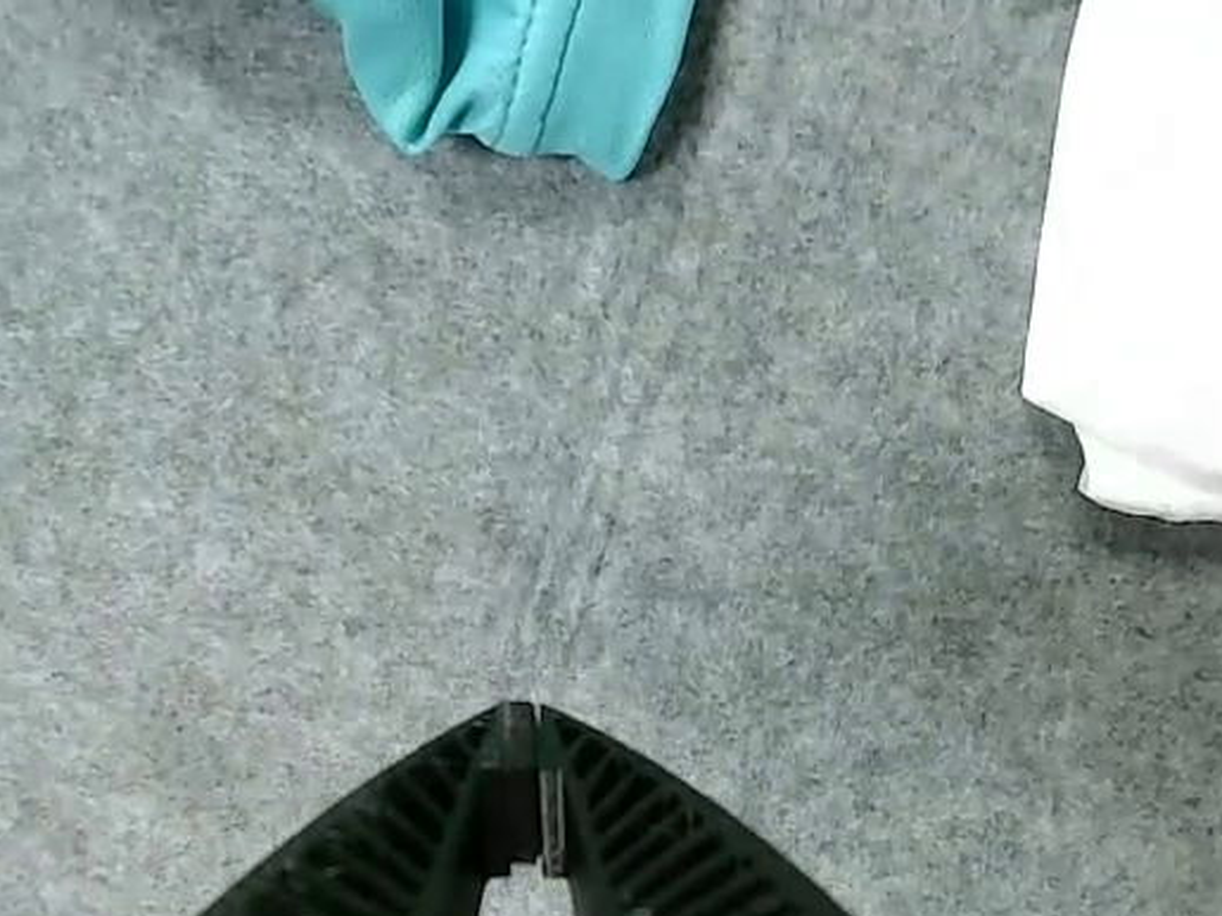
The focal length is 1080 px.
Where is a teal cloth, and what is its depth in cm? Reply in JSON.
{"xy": [535, 77], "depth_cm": 17.7}
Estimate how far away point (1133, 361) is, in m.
0.189
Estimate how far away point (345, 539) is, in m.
0.213
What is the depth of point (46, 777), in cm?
22.6
